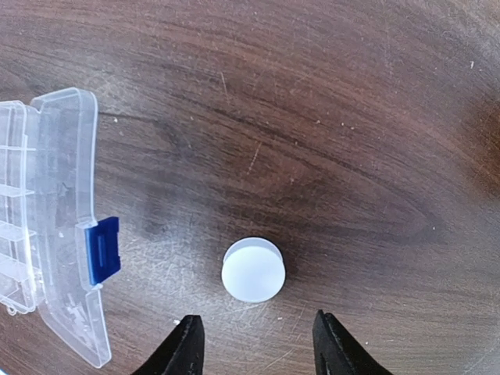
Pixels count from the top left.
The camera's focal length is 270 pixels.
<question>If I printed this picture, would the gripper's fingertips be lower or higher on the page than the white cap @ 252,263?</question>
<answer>lower</answer>
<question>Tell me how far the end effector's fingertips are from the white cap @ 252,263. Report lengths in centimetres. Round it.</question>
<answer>3</answer>
